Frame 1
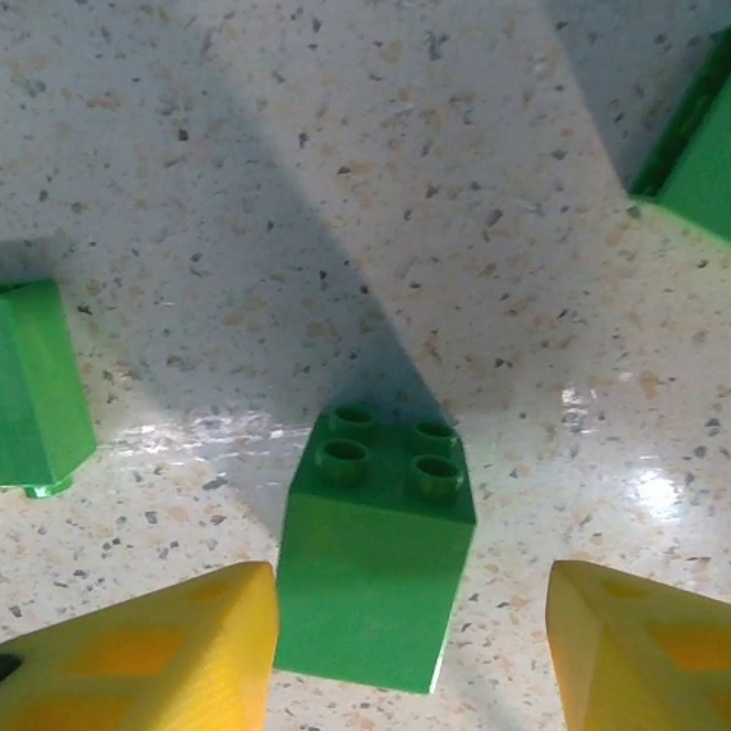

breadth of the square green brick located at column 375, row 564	0.031 metres.
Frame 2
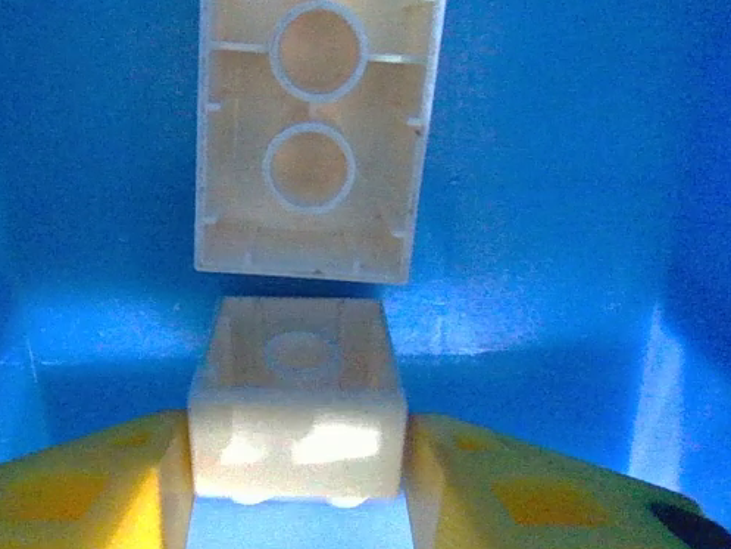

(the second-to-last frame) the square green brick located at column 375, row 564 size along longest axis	0.050 metres.
